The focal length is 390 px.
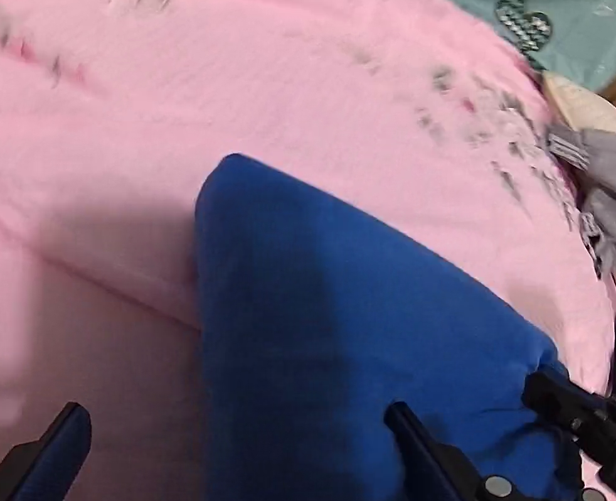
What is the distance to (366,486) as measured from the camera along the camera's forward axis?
0.322ft

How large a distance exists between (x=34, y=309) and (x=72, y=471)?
0.065m

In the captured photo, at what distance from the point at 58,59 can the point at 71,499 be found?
21.2cm

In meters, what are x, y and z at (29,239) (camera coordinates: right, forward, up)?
(-0.107, 0.122, 0.007)

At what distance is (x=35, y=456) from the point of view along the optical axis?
0.211ft

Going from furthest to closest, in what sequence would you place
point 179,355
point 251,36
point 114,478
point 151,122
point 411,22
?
point 411,22 → point 251,36 → point 151,122 → point 179,355 → point 114,478

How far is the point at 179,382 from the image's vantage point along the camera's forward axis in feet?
0.430

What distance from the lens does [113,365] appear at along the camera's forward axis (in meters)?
0.121

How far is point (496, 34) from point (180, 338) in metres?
0.609

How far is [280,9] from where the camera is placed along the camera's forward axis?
0.263 meters

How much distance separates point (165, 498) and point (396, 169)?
22.1 cm

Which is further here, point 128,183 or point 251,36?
point 251,36

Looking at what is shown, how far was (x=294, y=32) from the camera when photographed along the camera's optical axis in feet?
0.853

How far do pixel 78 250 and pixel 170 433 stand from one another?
0.079m

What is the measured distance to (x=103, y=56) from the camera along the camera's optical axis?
0.570 feet

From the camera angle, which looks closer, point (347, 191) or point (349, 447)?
point (349, 447)

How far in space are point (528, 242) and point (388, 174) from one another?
0.167m

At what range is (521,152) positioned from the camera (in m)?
0.386

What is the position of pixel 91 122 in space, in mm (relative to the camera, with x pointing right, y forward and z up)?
(-99, 156, 64)

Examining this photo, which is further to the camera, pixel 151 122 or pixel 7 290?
pixel 151 122

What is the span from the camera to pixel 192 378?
13.4 centimetres

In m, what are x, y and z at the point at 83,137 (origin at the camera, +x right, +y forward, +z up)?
(-0.100, 0.151, 0.056)

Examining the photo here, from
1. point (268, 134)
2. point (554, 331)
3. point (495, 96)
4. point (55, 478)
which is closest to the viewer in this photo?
point (55, 478)
